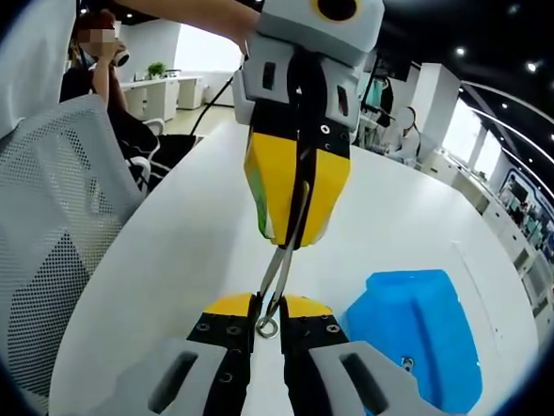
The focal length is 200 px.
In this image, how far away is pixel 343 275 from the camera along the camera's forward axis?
0.655 ft

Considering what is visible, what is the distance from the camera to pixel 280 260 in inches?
3.80

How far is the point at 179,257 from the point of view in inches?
6.76

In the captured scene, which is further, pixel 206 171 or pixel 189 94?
pixel 189 94

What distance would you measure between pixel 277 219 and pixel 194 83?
4.20 m

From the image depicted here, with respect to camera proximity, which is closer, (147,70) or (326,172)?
(326,172)

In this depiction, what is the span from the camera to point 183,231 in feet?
0.65

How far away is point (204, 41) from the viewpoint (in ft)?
9.73

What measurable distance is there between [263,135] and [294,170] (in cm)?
2.1

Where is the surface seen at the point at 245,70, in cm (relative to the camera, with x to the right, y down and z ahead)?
(-1.7, -7.5, 8.9)

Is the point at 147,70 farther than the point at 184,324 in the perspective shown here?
Yes

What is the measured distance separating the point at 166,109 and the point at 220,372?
3.56 metres

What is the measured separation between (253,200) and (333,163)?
0.620 feet

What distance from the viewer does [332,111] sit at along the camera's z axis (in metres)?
0.10

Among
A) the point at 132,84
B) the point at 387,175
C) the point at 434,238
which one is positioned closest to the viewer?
the point at 434,238

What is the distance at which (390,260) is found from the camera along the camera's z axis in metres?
0.23

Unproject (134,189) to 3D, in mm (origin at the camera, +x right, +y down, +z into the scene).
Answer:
(-184, -24, 211)

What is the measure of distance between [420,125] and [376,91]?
2.54 meters

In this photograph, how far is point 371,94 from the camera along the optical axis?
1442 millimetres

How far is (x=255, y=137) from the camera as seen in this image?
0.08 meters

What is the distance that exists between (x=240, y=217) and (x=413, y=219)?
336 millimetres

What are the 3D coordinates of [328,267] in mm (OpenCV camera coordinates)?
(56, 65, 204)

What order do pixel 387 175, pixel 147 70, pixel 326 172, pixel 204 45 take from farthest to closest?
pixel 204 45 > pixel 147 70 > pixel 387 175 > pixel 326 172
